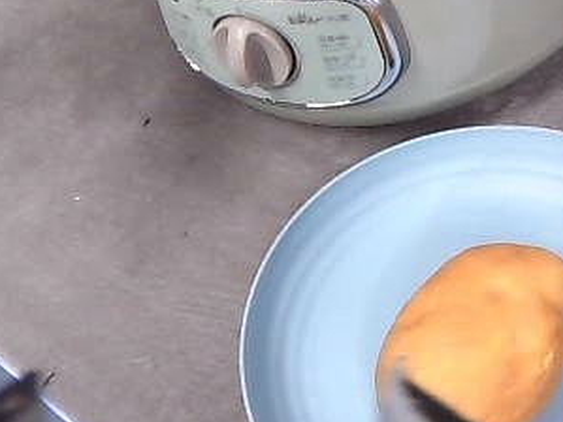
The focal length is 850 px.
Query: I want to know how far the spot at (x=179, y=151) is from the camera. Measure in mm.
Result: 468
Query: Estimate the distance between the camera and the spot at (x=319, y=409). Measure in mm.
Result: 366
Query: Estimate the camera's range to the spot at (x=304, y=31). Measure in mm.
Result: 353
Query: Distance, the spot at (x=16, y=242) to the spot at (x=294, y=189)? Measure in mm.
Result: 161
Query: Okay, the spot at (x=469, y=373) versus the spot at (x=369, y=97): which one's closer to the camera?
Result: spot at (x=469, y=373)
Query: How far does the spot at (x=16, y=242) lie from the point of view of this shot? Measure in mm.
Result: 467
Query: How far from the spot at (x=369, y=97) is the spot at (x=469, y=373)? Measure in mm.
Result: 136
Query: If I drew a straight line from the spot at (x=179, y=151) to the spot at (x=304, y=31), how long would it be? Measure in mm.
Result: 139
